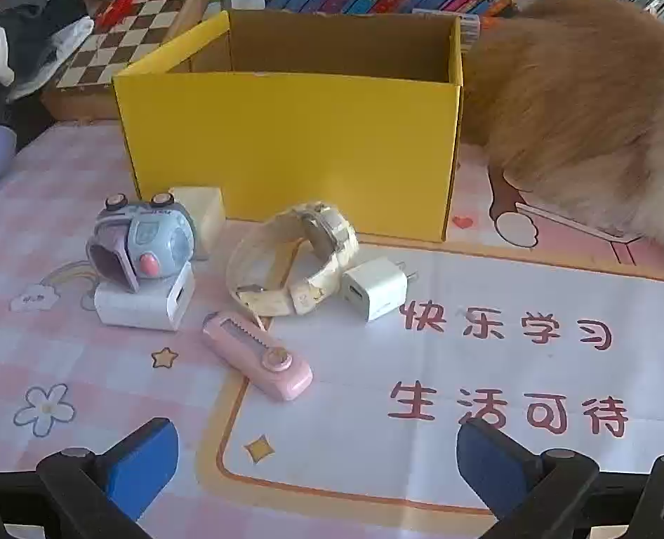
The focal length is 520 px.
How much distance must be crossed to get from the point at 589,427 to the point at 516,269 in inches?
5.17

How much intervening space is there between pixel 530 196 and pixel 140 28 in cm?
49.2

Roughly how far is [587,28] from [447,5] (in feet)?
0.955

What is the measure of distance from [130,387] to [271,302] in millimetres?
95

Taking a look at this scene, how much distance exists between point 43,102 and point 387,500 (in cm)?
59.5

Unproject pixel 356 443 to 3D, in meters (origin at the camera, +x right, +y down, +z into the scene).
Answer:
(0.012, 0.085, 0.246)

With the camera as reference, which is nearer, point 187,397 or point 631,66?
point 187,397

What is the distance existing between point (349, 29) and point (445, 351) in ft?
1.119

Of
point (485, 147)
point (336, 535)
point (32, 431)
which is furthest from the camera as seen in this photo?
point (485, 147)

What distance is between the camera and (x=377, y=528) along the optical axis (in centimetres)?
21.2

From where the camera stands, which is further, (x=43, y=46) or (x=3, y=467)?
(x=43, y=46)

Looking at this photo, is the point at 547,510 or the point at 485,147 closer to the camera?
the point at 547,510

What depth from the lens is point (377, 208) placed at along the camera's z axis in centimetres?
35.8

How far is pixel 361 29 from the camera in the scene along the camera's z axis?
0.474 metres

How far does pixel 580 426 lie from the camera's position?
9.74 inches

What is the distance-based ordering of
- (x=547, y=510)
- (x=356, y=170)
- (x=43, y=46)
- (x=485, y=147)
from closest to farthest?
(x=547, y=510) → (x=356, y=170) → (x=485, y=147) → (x=43, y=46)

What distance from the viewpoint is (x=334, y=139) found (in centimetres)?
33.1

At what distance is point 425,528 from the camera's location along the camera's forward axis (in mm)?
211

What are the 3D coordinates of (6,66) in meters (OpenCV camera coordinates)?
(-0.377, -0.246, 0.497)

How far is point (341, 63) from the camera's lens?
501 mm

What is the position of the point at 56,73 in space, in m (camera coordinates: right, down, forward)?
(-0.341, -0.251, 0.559)

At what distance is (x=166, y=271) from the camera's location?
0.289 meters

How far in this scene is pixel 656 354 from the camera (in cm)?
28.3
